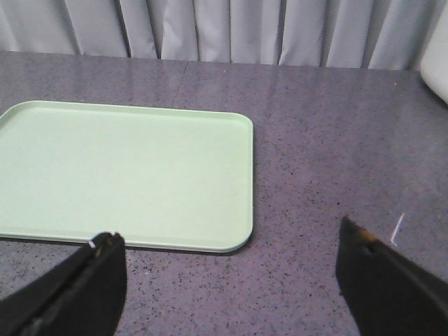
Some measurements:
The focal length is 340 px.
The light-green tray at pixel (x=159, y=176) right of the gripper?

no

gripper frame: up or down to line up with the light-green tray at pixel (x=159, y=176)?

down

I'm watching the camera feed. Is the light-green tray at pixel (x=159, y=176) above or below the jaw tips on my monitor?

above

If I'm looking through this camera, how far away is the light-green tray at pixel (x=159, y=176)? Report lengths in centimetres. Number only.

43

